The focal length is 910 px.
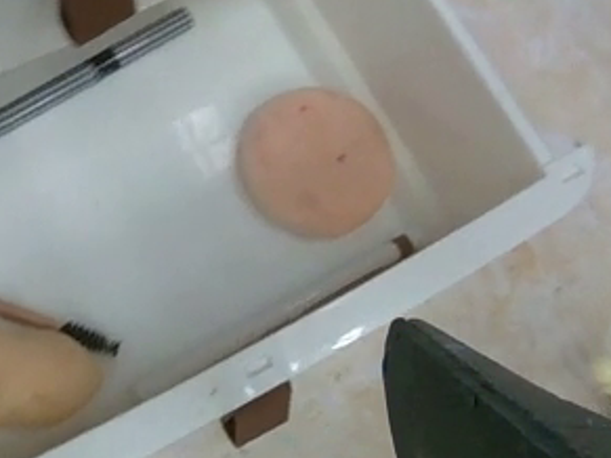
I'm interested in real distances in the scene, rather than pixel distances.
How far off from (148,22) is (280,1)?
0.187 feet

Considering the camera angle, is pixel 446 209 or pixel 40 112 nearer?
pixel 40 112

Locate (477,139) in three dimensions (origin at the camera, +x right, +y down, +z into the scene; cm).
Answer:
(5.8, -3.1, 33.9)

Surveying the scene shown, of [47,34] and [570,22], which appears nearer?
[47,34]

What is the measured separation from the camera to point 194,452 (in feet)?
1.102

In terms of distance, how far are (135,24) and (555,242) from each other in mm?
193

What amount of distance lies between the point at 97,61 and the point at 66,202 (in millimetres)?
58

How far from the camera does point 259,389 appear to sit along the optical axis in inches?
10.72

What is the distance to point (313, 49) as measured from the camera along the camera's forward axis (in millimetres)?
381

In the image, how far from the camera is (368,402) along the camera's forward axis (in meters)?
0.358

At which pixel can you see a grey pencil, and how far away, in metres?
(45, 97), 0.338 metres

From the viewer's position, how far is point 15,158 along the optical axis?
0.335 m

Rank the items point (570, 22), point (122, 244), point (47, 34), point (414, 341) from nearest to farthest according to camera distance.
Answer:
point (414, 341)
point (47, 34)
point (122, 244)
point (570, 22)

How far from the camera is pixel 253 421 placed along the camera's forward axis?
29.9 centimetres

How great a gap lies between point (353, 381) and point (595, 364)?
0.096m

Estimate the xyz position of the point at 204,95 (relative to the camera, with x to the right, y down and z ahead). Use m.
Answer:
(-0.041, -0.053, 0.363)

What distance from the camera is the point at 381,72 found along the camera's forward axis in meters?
0.369

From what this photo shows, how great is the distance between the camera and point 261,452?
34.2 centimetres
